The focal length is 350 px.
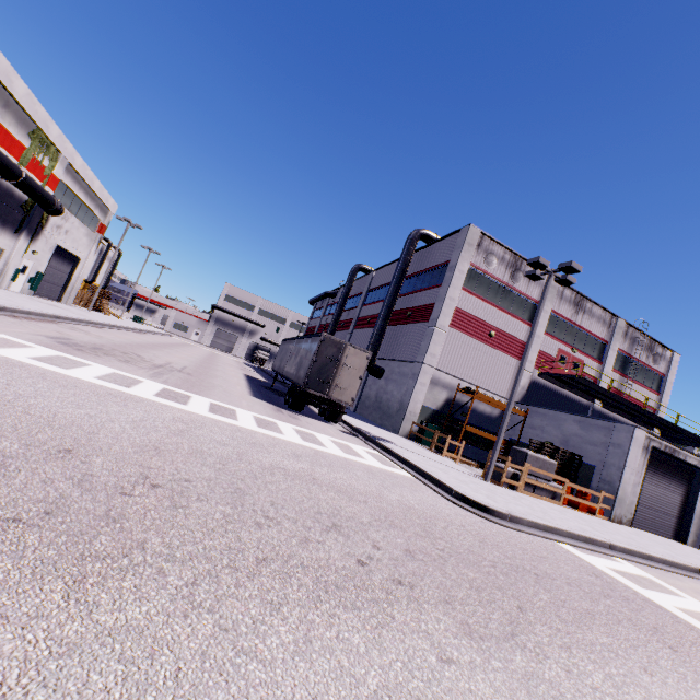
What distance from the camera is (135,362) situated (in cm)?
1369

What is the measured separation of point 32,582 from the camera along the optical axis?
2.29 m

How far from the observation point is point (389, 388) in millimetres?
25750

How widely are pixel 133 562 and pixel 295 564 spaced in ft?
5.02

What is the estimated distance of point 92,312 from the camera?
35.2 meters

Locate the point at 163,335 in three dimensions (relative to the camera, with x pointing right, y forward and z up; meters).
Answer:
(-26.21, 49.19, 2.08)

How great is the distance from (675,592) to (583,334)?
2324 cm

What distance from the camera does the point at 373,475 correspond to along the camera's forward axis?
9.29 m

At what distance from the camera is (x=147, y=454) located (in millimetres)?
5098

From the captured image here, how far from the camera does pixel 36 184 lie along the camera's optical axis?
832 inches

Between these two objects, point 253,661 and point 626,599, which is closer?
point 253,661

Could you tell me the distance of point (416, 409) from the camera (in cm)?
2253

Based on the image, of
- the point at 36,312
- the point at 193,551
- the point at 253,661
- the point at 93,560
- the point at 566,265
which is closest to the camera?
the point at 253,661

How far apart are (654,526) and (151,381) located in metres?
25.9

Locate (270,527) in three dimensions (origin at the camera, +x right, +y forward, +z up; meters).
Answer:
(-0.96, 4.25, -2.16)

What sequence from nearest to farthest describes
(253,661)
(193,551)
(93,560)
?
(253,661) → (93,560) → (193,551)

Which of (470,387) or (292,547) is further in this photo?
(470,387)

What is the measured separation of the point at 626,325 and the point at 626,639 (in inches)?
1262

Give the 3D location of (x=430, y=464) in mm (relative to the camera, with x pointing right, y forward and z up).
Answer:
(3153, 13727, -4483)

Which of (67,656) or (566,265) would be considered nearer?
(67,656)

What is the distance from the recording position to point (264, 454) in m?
7.39

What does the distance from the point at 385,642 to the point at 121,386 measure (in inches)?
336

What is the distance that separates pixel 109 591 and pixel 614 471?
22.0 metres
